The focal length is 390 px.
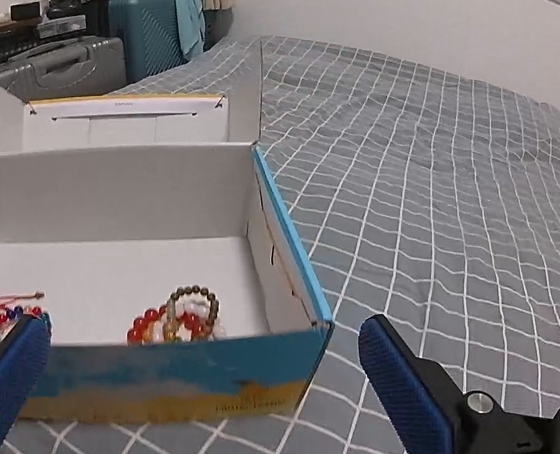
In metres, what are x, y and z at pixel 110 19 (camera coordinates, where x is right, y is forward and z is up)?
(-0.468, 0.924, 0.609)

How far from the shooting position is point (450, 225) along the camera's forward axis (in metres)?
0.537

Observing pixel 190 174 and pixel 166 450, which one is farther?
pixel 190 174

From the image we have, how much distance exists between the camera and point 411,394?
0.084m

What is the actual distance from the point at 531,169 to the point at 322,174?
580mm

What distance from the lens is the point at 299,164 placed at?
2.117ft

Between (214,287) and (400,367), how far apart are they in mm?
311

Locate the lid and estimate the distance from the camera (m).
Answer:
(129, 122), 0.562 m

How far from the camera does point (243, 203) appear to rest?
0.427 m

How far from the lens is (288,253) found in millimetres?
284

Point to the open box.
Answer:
(98, 369)

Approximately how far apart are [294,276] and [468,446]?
214 mm

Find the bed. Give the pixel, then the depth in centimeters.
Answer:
[480,213], 59.0 centimeters

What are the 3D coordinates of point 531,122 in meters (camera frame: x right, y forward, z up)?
(0.740, 0.913, 0.282)

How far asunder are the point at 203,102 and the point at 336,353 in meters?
0.442

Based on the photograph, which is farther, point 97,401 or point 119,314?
point 119,314

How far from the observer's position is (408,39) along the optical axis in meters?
1.122

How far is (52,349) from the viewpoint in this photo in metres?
0.180

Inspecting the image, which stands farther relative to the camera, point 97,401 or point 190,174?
point 190,174

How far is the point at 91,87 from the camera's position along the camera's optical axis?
0.870m
